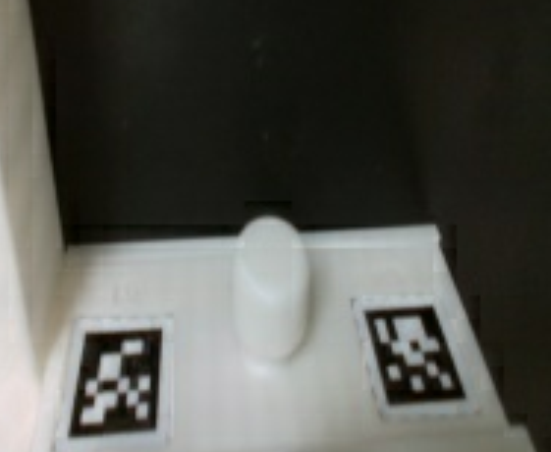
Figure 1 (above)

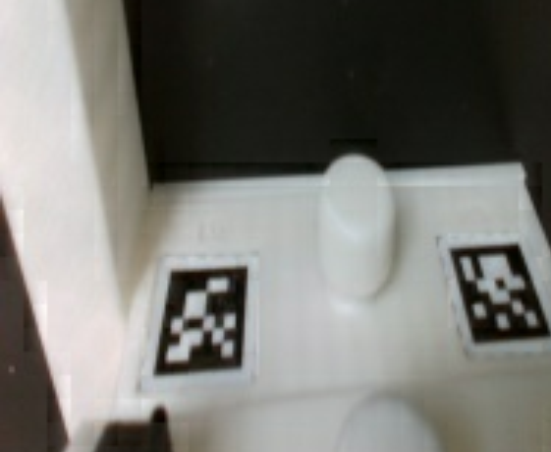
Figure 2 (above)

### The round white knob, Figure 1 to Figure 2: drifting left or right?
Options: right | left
right

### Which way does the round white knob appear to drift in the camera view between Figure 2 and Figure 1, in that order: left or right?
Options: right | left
left

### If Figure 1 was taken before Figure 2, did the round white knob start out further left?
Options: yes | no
yes

